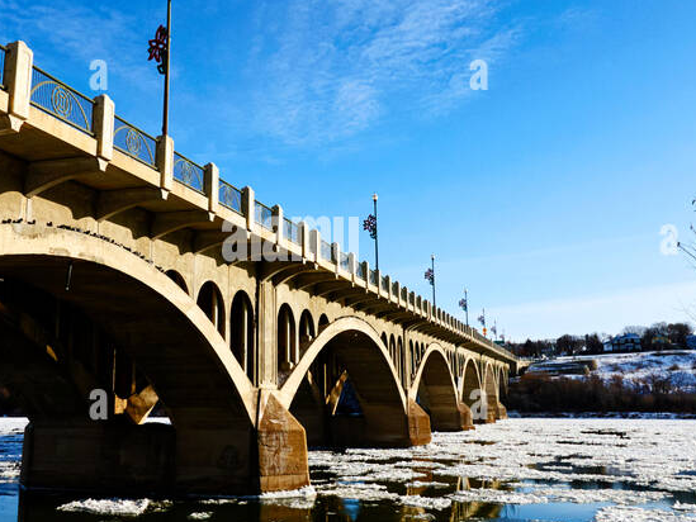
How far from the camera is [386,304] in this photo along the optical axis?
41.8m

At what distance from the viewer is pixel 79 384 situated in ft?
84.1

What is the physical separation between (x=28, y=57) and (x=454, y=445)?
134ft

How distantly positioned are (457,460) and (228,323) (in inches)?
710

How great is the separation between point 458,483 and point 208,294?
12682mm

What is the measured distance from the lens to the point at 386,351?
142 feet

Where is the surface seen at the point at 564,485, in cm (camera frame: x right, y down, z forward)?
(831, 884, 2805)

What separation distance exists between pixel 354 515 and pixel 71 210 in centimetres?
1249

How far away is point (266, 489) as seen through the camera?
993 inches

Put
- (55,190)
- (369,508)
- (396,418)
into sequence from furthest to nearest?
(396,418) → (369,508) → (55,190)

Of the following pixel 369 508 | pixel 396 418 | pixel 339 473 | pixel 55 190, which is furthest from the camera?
pixel 396 418

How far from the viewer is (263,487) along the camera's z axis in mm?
25127

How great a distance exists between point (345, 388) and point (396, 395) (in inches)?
693

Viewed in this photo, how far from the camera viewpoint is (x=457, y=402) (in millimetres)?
66503

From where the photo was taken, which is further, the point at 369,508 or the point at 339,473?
the point at 339,473

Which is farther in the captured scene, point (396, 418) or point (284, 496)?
point (396, 418)

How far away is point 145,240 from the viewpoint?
20268 millimetres

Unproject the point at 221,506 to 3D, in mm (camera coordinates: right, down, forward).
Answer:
(-4357, 8289, 23200)

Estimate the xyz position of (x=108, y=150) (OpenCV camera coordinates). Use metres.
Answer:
(-5.43, -2.46, 15.63)

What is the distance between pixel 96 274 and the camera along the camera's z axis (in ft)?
61.6

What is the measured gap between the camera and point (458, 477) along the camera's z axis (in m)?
30.7

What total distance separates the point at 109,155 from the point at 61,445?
49.3ft
